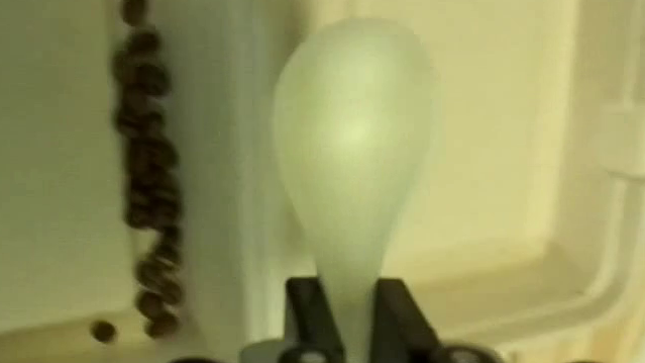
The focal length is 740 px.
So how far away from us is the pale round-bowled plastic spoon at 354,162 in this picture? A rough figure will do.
18 cm, roughly.

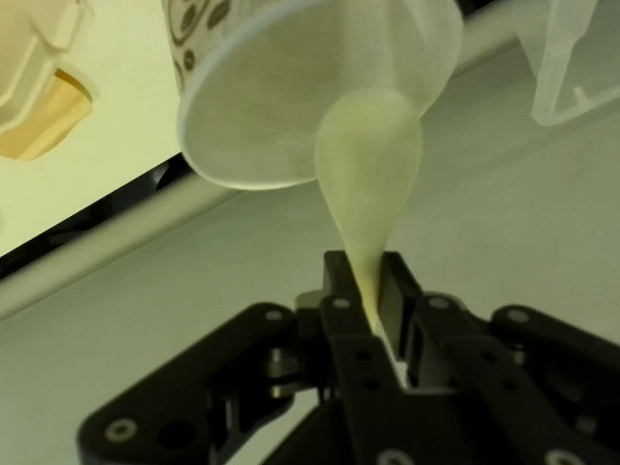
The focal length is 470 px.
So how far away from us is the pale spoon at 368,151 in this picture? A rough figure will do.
16 cm, roughly.

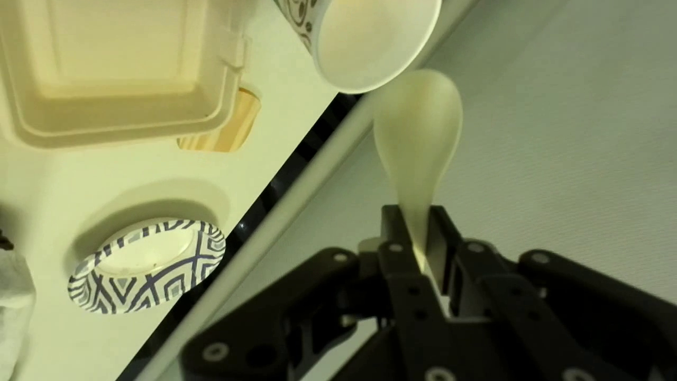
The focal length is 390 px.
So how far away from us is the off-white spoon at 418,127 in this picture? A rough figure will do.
16 cm, roughly.

